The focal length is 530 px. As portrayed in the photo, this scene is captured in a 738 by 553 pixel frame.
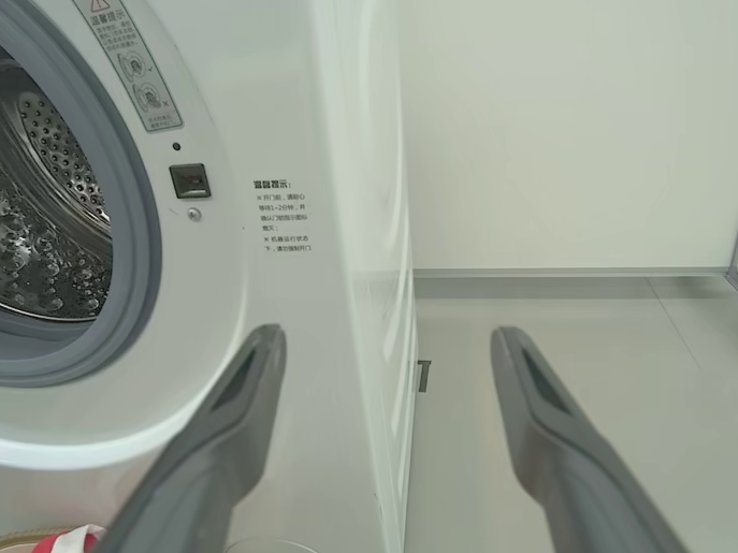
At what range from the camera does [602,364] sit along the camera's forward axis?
0.90 m

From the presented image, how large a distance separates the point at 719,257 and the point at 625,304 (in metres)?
0.18

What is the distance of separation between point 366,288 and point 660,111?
29.80 inches

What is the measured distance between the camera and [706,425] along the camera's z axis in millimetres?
741

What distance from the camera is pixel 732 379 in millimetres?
825

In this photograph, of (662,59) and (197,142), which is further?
(662,59)

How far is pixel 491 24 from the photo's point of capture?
871mm

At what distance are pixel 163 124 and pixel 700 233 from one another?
0.98 m

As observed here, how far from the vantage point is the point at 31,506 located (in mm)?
484

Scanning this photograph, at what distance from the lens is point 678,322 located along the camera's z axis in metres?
0.99

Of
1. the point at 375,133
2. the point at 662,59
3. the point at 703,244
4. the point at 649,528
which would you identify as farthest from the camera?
the point at 703,244

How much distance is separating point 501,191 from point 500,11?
11.33 inches

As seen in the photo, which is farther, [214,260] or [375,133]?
[375,133]

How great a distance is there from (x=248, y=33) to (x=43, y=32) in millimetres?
128

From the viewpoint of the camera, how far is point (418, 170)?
3.217 ft

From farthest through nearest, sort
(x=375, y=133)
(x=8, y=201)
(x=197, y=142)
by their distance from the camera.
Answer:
1. (x=8, y=201)
2. (x=375, y=133)
3. (x=197, y=142)

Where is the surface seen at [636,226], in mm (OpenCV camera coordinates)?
(494, -92, 977)

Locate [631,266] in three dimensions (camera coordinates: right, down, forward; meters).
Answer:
(0.506, -0.018, 1.014)

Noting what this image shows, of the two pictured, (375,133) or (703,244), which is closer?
(375,133)

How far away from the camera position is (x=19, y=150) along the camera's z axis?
2.473ft

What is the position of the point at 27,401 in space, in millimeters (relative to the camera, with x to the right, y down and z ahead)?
(-299, 108, 444)

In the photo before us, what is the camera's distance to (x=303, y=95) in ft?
0.96

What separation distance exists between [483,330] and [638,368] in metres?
0.28
